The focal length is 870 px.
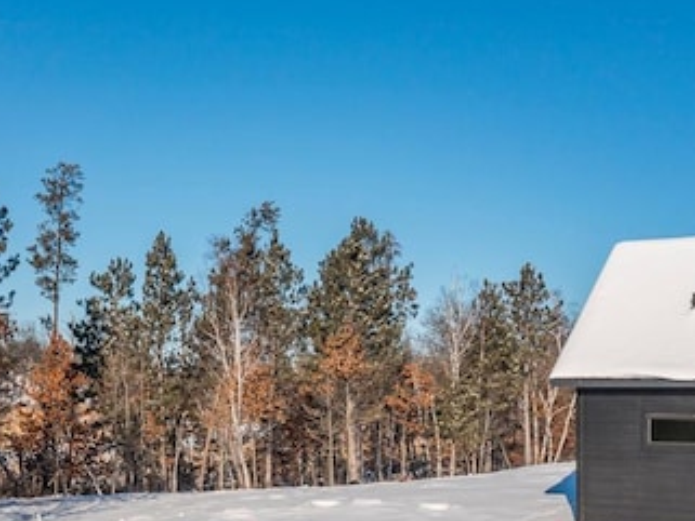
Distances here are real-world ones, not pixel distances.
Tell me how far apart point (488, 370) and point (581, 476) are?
2584 centimetres

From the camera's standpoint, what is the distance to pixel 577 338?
1519 centimetres

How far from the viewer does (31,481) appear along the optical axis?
113 feet

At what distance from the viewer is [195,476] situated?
42587mm

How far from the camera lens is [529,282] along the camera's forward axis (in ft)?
145

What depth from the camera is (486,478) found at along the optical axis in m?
23.7

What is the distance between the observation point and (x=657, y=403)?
45.8 feet

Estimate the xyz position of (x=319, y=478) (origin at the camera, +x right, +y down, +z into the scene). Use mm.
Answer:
(-1412, 10984, 42899)

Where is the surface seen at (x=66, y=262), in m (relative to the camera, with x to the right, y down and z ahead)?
(-11.71, 0.10, 35.46)

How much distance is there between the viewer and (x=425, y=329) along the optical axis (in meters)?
44.2

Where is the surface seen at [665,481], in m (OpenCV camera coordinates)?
(4.95, 3.47, 13.77)

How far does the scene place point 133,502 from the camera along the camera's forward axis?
2040cm

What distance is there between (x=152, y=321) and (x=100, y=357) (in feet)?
8.73

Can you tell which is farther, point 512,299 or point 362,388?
point 512,299

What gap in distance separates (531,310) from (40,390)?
2416 cm

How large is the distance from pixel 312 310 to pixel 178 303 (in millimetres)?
5729

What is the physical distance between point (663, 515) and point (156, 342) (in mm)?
25587

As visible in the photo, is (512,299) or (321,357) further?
(512,299)

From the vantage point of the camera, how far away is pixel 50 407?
3242cm

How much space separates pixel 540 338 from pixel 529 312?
55.5 inches

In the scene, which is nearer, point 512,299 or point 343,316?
point 343,316
